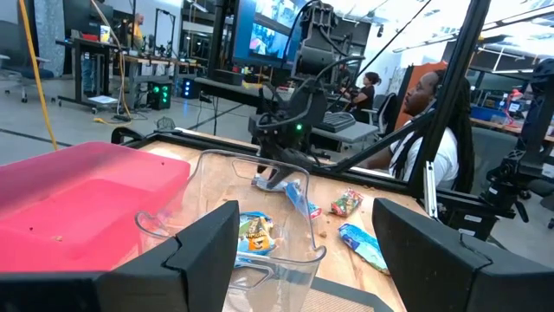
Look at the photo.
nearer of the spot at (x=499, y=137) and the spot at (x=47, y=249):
spot at (x=47, y=249)
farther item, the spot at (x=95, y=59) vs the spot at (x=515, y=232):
spot at (x=95, y=59)
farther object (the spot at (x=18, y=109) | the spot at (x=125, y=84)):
spot at (x=125, y=84)
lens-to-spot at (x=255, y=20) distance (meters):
1.2
